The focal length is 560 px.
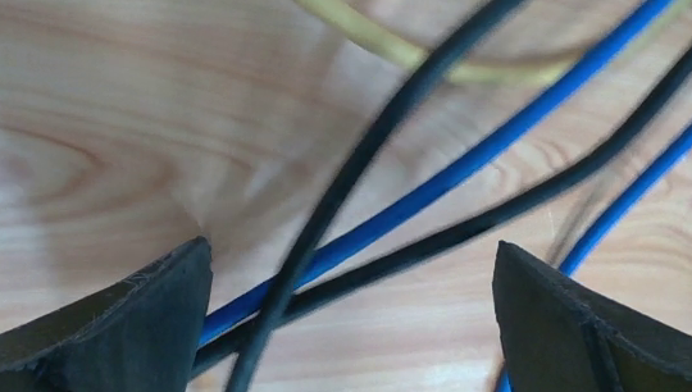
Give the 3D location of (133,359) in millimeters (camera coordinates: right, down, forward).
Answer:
(-36, 28, 95)

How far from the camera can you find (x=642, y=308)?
0.247 metres

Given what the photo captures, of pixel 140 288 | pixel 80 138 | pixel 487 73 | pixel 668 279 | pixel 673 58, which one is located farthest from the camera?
pixel 668 279

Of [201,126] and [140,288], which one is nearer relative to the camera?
[140,288]

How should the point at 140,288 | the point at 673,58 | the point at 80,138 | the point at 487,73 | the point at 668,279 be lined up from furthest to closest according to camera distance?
the point at 668,279
the point at 673,58
the point at 487,73
the point at 80,138
the point at 140,288

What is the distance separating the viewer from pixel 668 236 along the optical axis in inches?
8.98

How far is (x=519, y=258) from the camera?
12.6cm

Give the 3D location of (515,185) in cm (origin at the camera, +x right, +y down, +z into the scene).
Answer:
(5.6, -0.4, 18.3)

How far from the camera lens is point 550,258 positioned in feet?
0.680

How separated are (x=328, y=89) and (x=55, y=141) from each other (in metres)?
0.065

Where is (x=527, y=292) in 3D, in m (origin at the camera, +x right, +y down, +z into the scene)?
(0.038, 0.020, 0.117)

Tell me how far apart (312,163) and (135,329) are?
0.070m

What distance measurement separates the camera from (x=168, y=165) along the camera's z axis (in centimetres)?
13.7

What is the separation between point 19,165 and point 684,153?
0.715 ft

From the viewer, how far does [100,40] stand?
0.119 meters

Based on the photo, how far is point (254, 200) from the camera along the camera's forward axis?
151 millimetres

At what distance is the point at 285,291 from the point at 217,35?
0.075m

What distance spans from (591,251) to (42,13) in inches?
7.68

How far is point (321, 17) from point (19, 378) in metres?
0.095

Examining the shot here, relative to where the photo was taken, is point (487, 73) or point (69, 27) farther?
point (487, 73)

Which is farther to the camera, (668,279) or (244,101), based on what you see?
(668,279)

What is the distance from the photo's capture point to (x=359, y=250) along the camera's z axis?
17.3cm

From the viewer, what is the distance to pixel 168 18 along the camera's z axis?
121 millimetres
